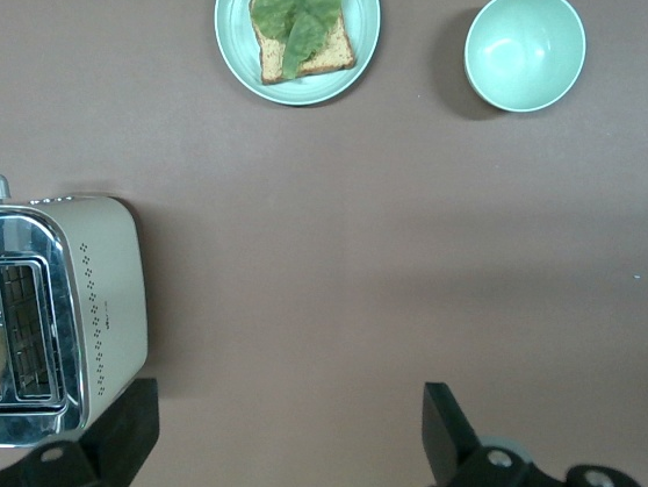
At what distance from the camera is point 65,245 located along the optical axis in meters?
0.435

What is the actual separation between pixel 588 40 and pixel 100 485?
2.180 feet

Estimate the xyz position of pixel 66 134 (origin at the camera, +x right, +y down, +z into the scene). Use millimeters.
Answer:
(-338, -144, 581)

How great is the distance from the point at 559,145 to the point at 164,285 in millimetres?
552

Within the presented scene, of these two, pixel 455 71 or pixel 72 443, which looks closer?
pixel 72 443

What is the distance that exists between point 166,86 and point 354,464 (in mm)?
582

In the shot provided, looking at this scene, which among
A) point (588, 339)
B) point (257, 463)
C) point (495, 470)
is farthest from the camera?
point (257, 463)

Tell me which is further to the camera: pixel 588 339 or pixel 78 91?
pixel 588 339

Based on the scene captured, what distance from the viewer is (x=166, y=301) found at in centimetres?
61.9

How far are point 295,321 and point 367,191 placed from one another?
20.2 cm

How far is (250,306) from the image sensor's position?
61.8 centimetres

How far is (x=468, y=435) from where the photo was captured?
118 mm

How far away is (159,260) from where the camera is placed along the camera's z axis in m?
0.609

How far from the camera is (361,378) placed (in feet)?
2.074

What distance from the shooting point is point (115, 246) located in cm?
52.8

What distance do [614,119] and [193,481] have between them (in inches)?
30.11

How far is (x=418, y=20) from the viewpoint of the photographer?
551mm

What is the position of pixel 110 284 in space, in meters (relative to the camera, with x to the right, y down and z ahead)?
(-0.242, 0.046, 0.507)

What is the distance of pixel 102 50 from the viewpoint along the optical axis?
0.563m

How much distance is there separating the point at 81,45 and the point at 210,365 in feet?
1.491

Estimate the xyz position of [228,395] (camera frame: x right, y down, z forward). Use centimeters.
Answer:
(-13.6, 21.6, 64.0)

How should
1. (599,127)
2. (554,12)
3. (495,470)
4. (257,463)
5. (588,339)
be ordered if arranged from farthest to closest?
(257,463)
(588,339)
(599,127)
(554,12)
(495,470)

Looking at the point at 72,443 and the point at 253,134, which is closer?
the point at 72,443
